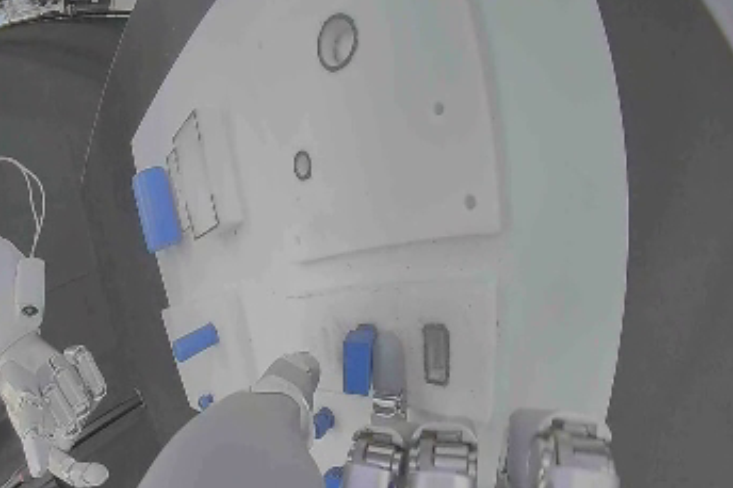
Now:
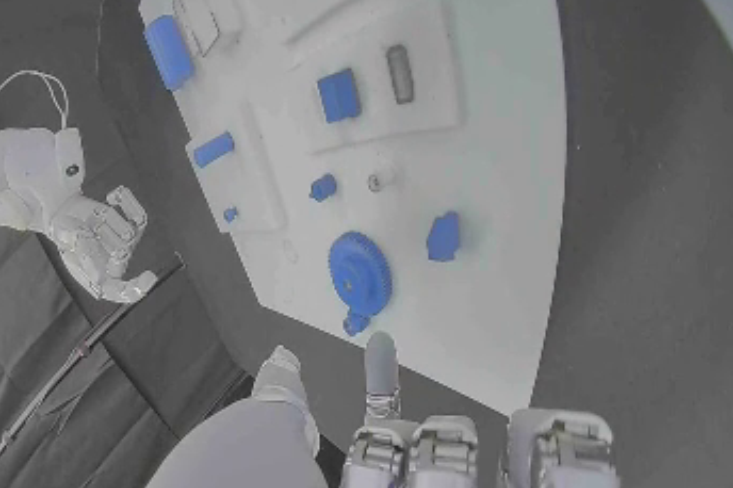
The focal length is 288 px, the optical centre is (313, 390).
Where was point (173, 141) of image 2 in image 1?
[149, 294]
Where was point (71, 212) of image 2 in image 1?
[22, 356]
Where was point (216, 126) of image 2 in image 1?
[200, 312]
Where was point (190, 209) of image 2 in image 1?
[157, 366]
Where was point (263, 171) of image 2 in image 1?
[248, 381]
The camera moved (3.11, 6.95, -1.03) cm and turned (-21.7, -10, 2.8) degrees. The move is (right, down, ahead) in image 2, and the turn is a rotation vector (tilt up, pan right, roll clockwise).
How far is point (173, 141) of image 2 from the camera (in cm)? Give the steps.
Match in image 1: (149, 294)
Lens distortion: too large to triangulate
Estimated depth ≈ 36.2 cm
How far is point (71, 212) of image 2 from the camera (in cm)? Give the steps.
Match in image 1: (22, 356)
Lens distortion: too large to triangulate
Estimated depth ≈ 25.4 cm
